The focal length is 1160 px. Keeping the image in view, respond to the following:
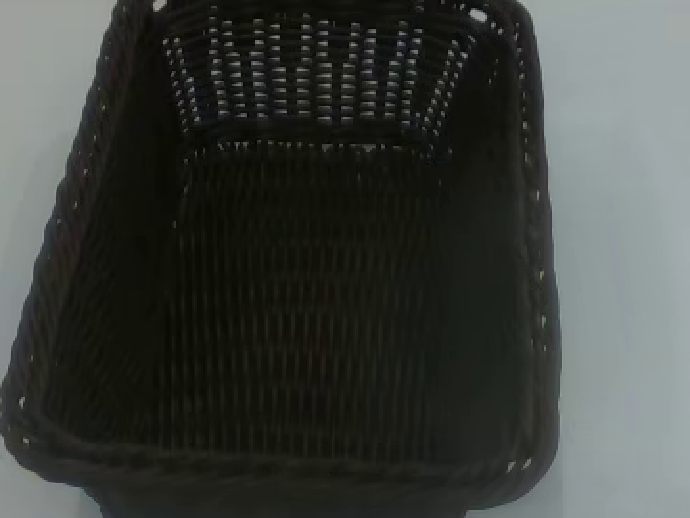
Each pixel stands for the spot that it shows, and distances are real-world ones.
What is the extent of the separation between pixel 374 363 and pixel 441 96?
0.526ft

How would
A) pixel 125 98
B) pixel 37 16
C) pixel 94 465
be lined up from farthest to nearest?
pixel 37 16 → pixel 125 98 → pixel 94 465

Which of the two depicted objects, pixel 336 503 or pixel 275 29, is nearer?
pixel 336 503

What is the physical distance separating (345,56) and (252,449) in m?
0.22

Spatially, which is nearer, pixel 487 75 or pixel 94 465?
pixel 94 465

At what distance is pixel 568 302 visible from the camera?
57.4cm

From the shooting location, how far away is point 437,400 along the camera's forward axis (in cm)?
51.4

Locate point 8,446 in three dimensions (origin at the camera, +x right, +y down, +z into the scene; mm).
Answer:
(-113, 63, 388)

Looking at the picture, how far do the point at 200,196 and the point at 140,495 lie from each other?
228 millimetres

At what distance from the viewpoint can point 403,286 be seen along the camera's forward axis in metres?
0.56

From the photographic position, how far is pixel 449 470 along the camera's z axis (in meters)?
0.39

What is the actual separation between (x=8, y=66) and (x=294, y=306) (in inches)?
10.84

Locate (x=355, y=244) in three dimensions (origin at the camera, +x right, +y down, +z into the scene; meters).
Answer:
(0.005, -0.007, 0.579)

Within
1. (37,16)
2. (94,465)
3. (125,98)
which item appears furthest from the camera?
(37,16)

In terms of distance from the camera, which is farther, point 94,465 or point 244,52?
point 244,52

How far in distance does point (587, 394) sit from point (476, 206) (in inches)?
3.94

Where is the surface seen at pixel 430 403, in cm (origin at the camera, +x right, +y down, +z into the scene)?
(3.8, 6.4, 51.3)

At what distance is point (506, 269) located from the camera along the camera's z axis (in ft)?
1.54

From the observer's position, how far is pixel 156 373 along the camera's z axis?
1.718 ft

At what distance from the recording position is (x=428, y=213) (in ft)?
1.96

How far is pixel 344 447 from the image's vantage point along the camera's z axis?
492 mm

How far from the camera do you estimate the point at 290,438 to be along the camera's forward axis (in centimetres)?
49.5

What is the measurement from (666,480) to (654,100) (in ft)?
0.86
